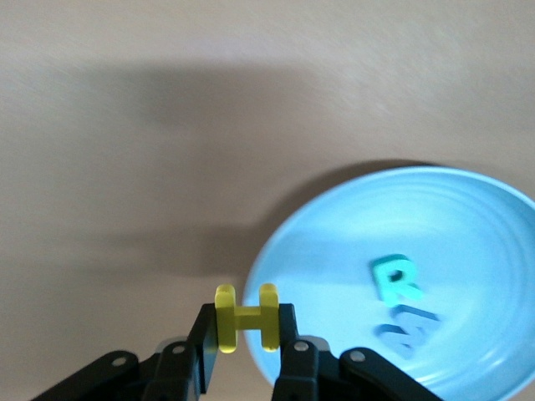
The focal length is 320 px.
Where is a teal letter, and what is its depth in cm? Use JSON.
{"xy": [394, 271], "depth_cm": 20.8}
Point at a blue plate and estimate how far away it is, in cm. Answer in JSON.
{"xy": [452, 230], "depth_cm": 20.0}
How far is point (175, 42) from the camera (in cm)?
17.5
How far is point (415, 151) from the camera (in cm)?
18.9
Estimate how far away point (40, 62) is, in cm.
18.1
